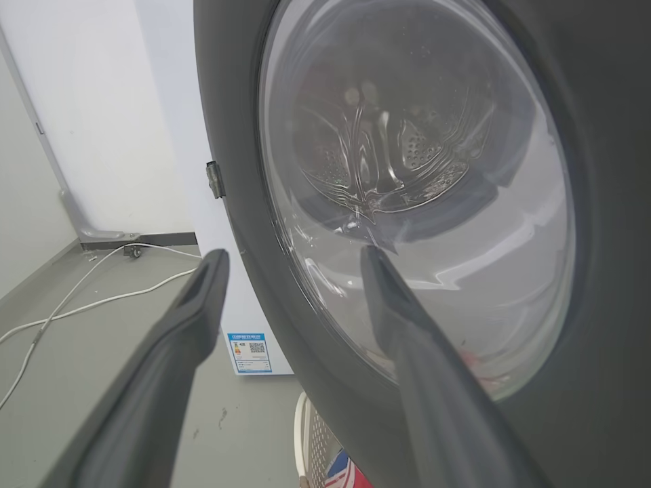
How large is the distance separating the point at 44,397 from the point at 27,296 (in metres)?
0.433

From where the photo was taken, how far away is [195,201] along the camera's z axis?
464 millimetres

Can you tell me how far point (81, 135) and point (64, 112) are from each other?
0.256 feet

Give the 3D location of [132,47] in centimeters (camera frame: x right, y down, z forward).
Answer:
(-53.6, -54.6, 86.4)

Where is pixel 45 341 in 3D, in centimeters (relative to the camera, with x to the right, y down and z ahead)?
(-74.3, 25.9, 82.9)

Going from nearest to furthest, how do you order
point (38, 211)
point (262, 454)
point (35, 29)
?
point (262, 454)
point (35, 29)
point (38, 211)

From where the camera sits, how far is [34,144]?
38.20 inches

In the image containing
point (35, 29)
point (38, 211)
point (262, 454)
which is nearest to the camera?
point (262, 454)

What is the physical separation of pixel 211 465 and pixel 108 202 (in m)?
0.962

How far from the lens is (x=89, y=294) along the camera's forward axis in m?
0.987

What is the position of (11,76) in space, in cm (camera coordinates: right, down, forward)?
(-92.4, -49.5, 87.9)

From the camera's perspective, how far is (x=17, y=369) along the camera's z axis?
2.453ft

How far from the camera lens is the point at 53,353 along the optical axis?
791 mm

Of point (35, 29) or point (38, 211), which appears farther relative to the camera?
point (38, 211)

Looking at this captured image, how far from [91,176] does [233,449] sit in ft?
3.268

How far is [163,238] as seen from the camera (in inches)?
47.20

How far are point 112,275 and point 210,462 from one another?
0.775 meters

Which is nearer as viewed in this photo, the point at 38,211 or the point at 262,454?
the point at 262,454

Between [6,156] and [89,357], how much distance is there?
643 millimetres

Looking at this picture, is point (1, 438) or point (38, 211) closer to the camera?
point (1, 438)

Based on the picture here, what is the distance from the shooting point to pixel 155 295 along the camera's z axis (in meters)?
0.961

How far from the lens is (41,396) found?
683mm

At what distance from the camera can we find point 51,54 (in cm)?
86.9
